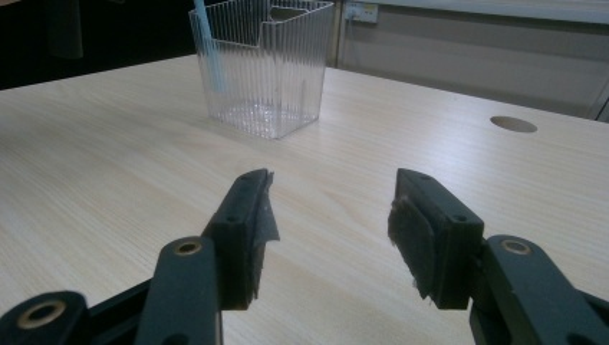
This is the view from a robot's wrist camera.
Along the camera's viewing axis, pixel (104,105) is 361 millimetres out.
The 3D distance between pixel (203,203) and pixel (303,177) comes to 80 millimetres.
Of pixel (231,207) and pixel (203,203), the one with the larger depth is pixel (203,203).
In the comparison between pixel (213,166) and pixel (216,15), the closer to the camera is pixel (213,166).
